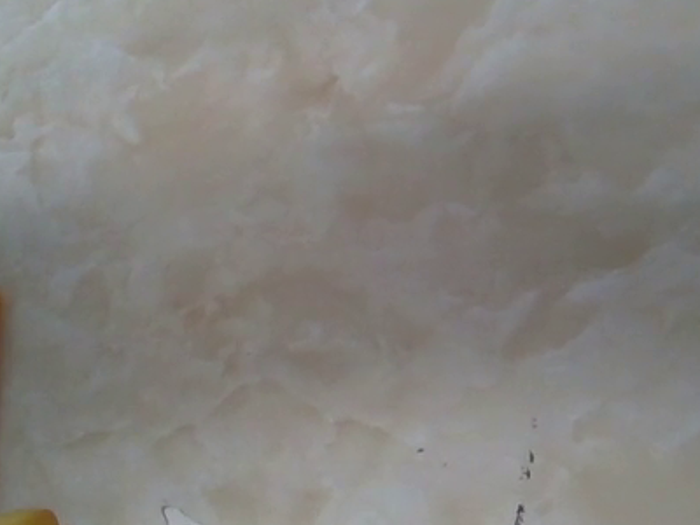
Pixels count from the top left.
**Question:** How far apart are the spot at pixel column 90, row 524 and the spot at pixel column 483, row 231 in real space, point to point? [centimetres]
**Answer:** Roughly 16.9 cm.

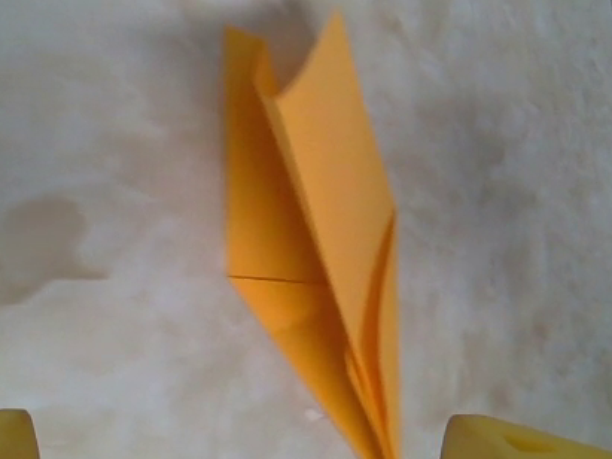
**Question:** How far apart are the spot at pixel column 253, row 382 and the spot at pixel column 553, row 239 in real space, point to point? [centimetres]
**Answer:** Roughly 28.6 cm.

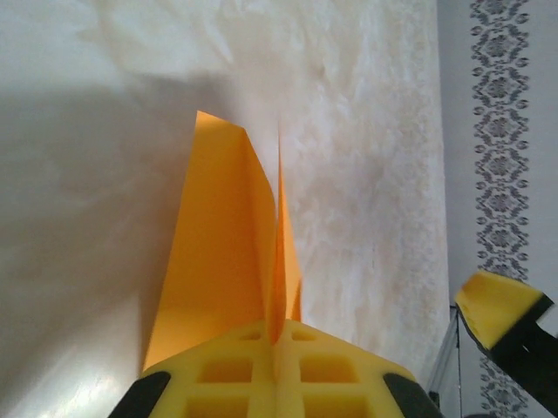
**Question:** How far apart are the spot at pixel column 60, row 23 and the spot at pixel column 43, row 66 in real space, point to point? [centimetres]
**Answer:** Roughly 1.3 cm.

